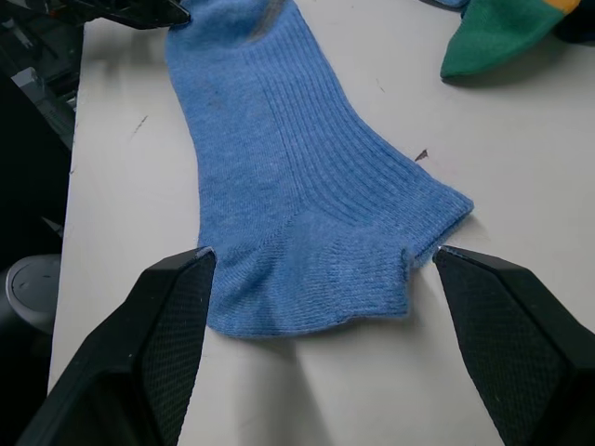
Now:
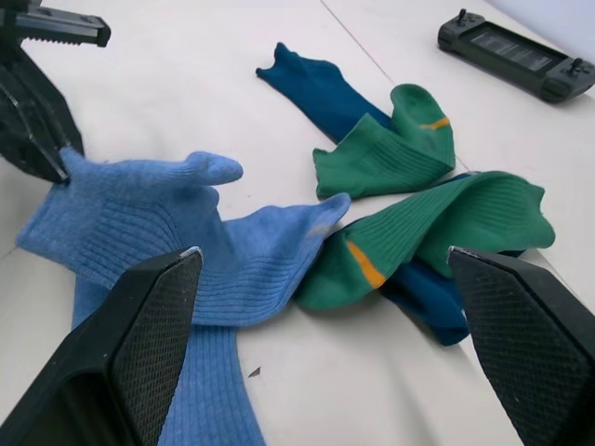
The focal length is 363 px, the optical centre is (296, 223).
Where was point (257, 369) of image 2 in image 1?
[423, 151]
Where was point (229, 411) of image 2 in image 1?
[404, 187]
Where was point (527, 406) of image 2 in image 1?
on the gripper
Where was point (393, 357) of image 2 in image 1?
out of view
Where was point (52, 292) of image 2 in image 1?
[184, 142]
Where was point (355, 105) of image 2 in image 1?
out of view
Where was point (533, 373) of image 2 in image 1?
on the gripper
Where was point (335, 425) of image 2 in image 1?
[544, 182]
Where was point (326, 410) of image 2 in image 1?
[527, 170]
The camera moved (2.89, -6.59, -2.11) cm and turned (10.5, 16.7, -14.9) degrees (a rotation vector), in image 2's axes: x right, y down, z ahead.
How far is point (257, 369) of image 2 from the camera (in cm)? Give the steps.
Same point in image 1: (423, 151)
Lens distortion: small
Corrected for the turn = (423, 151) rotated by (-10.5, -16.7, 14.9) degrees = (317, 240)
Disparity in y = 240 − 369 = -129 px
Pixels from centre = 240 − 223 = 17 px
Depth = (focal length × move down − pixels from centre × move ahead) ÷ disparity = (363 × (-6.59) − 17 × (-2.11)) ÷ (-129) = (-2392.17 − (-35.87)) ÷ (-129) = -2356.3 ÷ (-129) = 18.3 cm
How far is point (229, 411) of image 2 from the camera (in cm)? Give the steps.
Same point in image 1: (404, 187)
Lens distortion: small
Corrected for the turn = (404, 187) rotated by (-10.5, -16.7, 14.9) degrees = (293, 268)
Disparity in y = 268 − 411 = -143 px
Pixels from centre = 268 − 223 = 45 px
Depth = (focal length × move down − pixels from centre × move ahead) ÷ disparity = (363 × (-6.59) − 45 × (-2.11)) ÷ (-143) = (-2392.17 − (-94.95)) ÷ (-143) = -2297.22 ÷ (-143) = 16.1 cm
